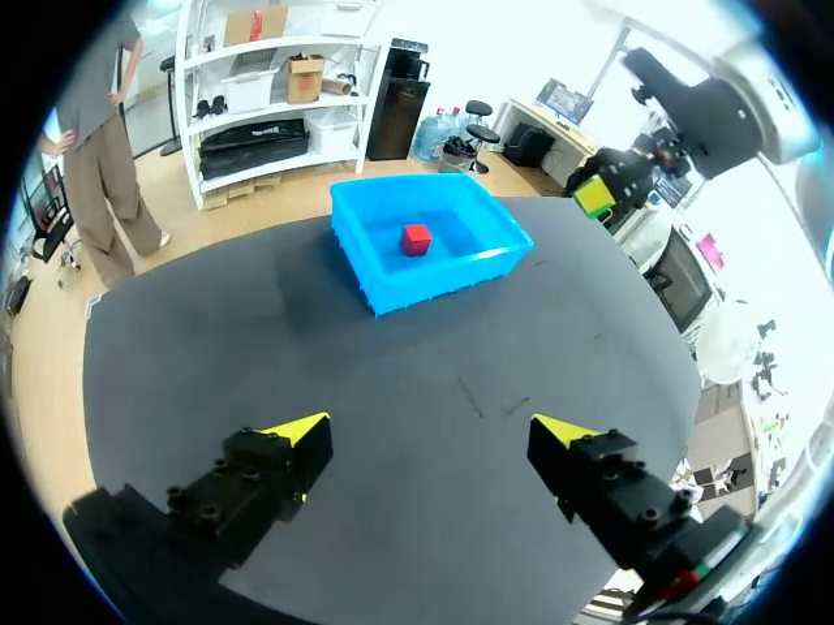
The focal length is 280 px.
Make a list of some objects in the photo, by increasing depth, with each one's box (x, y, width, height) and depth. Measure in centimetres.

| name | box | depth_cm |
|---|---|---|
| red cube | [401, 224, 30, 33] | 33.5 |
| blue plastic bin | [331, 173, 202, 143] | 41.6 |
| black bag | [201, 118, 108, 62] | 108.4 |
| cardboard box | [203, 188, 25, 22] | 115.8 |
| cardboard box | [228, 180, 27, 19] | 121.8 |
| white plastic storage box | [305, 108, 53, 46] | 127.6 |
| cardboard box | [254, 172, 27, 17] | 132.6 |
| black office chair | [465, 100, 35, 74] | 173.2 |
| blue water bottle | [412, 108, 38, 53] | 173.5 |
| black stool | [467, 124, 33, 50] | 176.1 |
| white desk | [490, 96, 107, 90] | 210.7 |

